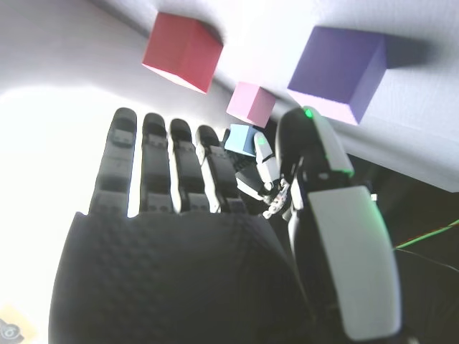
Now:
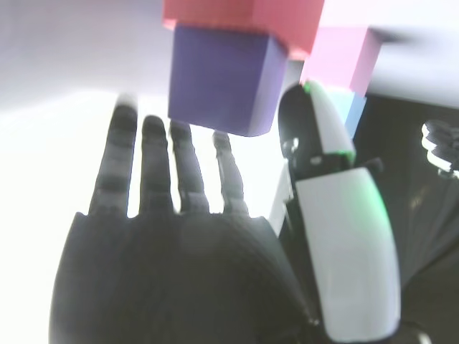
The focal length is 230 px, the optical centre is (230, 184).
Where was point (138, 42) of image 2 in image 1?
[126, 64]
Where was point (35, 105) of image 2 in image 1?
[59, 84]
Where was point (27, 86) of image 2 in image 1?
[58, 73]
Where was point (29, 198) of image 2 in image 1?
[38, 136]
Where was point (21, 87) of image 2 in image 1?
[55, 72]
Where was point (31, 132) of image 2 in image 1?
[52, 98]
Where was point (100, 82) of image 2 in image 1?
[98, 81]
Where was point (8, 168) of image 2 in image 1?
[32, 114]
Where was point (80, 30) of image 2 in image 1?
[95, 51]
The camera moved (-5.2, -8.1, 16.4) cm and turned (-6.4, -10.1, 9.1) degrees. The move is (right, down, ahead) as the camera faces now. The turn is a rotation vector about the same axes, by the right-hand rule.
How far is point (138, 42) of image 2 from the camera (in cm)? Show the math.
Match in image 1: (126, 64)
Lens distortion: too large to triangulate
Depth by eye ≈ 22.0 cm
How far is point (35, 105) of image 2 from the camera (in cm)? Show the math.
Match in image 1: (59, 84)
Lens distortion: too large to triangulate
Depth by eye ≈ 18.0 cm
